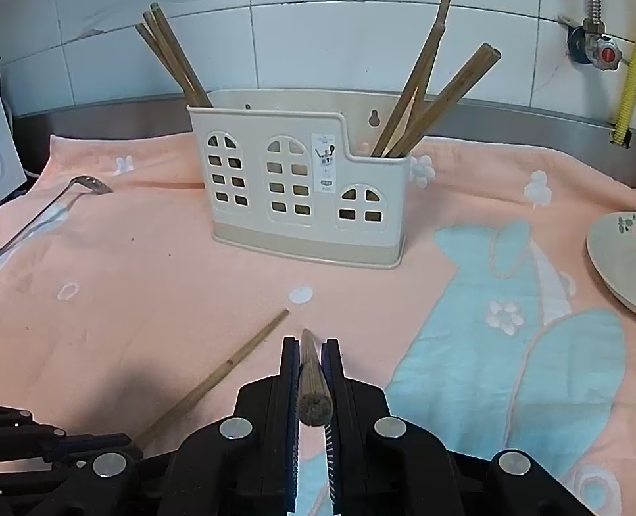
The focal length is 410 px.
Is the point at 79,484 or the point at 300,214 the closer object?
the point at 79,484

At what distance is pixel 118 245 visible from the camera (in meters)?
0.408

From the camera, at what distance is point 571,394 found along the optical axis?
0.782 feet

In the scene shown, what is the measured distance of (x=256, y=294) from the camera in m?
0.344

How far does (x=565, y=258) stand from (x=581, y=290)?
0.050 metres

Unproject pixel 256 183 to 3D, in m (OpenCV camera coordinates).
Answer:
(-0.054, -0.066, 0.349)

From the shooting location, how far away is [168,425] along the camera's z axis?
241 mm

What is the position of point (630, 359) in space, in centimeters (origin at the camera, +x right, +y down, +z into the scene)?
(25.6, 8.5, 25.1)

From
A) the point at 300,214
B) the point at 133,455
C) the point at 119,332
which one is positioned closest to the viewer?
the point at 133,455

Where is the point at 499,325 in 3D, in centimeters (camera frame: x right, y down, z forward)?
(14.8, 5.5, 30.3)

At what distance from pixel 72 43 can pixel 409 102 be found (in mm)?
520

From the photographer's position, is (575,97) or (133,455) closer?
(133,455)

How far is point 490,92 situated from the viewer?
0.406 metres

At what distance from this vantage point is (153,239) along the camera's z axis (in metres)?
0.414

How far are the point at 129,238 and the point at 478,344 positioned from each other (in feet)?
1.204

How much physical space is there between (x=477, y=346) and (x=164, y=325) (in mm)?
251

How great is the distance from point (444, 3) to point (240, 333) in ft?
0.991

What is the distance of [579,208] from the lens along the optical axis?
40.2 cm

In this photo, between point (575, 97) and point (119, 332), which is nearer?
point (119, 332)

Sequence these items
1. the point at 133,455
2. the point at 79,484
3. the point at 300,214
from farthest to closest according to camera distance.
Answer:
the point at 300,214
the point at 133,455
the point at 79,484

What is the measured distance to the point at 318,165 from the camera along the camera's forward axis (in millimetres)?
318

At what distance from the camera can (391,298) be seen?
0.335 meters

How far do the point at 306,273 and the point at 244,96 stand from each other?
18.0cm
